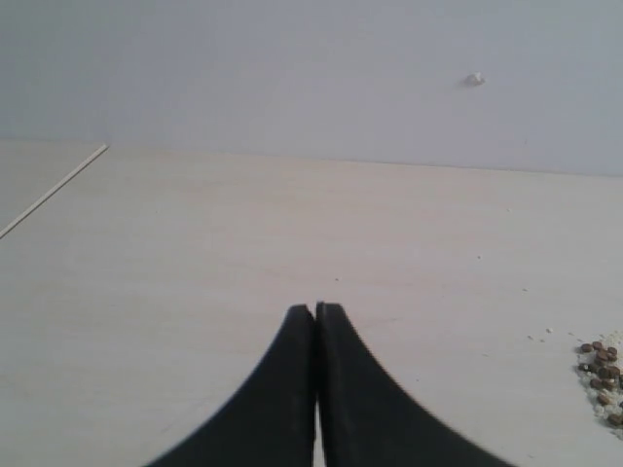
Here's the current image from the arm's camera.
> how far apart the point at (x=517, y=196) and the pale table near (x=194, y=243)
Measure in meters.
0.414 meters
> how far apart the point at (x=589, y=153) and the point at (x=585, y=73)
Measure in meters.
0.120 meters
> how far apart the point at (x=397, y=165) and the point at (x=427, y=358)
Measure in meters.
0.371 meters
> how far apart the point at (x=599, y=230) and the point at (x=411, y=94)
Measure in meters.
0.281 meters
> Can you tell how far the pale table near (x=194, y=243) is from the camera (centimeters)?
50.4 centimeters
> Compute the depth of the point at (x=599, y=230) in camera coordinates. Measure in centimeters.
55.8 centimeters
